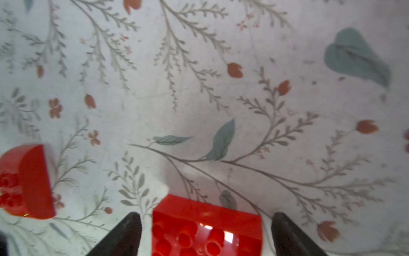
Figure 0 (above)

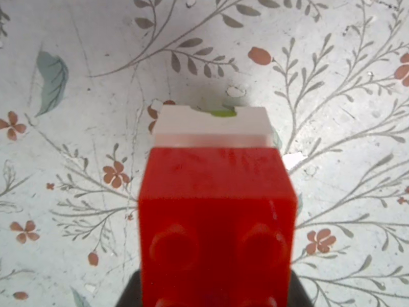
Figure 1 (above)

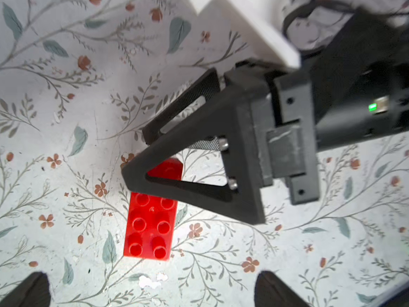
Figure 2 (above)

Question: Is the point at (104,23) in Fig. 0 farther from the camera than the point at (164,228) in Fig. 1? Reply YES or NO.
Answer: YES.

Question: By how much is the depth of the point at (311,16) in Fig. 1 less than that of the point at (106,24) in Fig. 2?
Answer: 6.7 cm.

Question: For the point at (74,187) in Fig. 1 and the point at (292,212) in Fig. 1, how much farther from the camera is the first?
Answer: 9.0 cm.

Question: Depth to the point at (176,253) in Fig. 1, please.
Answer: 7.5 cm.

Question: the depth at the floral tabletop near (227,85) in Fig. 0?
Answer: 9.7 cm.

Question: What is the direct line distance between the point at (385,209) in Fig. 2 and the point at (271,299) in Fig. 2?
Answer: 27.8 cm.

